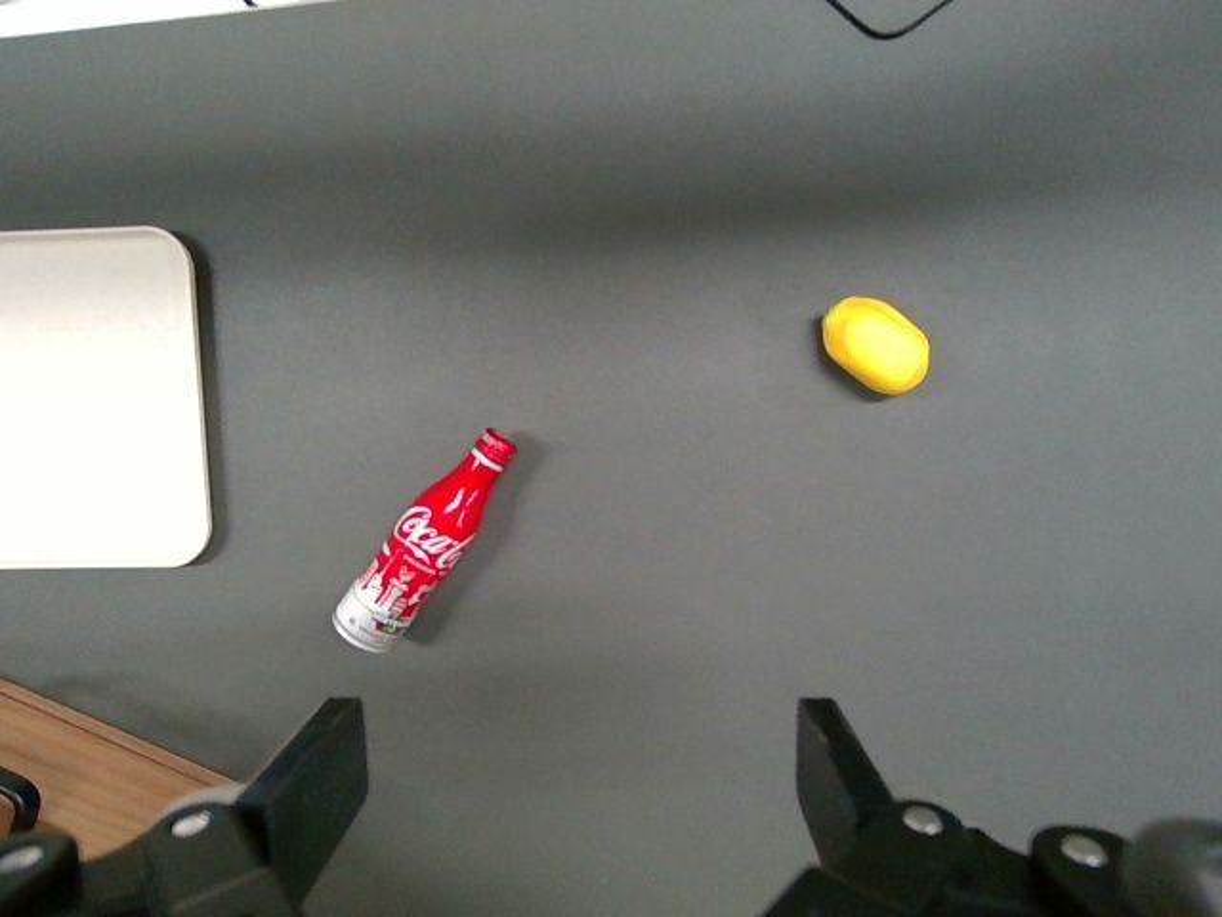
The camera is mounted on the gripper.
Query: the red cola bottle broader than 1 inch
Result: Yes
Query: Give the 3D distance separating the pale rectangular tray at pixel (96, 402) and the red cola bottle at pixel (424, 545).
Result: About 12.2 inches
Query: How long is the red cola bottle in reality?
Result: About 7.7 inches
Query: How far does the camera sit from the pale rectangular tray?
Result: About 23.4 inches
